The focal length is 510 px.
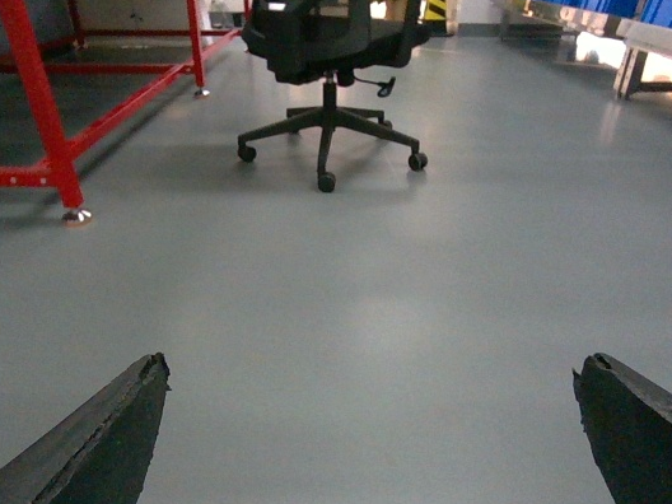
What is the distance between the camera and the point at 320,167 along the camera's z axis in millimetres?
1588

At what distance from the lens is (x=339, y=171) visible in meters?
1.750

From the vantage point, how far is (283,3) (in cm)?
147.0

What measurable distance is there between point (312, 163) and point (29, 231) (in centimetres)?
90.7

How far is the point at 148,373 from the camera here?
0.093 meters

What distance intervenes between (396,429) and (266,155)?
4.185ft

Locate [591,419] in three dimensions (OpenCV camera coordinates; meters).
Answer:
(0.048, 0.031, 0.096)

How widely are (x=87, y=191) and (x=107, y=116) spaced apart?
32.7 centimetres

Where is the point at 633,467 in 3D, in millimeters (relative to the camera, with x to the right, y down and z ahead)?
(49, 36, 85)

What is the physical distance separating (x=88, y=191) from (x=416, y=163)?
1071 millimetres

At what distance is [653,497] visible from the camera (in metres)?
0.081

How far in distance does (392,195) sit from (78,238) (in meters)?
0.902

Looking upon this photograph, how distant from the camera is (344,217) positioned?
144.8cm

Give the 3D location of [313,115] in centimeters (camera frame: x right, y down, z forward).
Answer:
(-7.8, -47.4, 177.6)

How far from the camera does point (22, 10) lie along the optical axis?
3.675 feet

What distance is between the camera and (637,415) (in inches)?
3.25

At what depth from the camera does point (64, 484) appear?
69 millimetres

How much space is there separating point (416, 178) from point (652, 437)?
65.38 inches
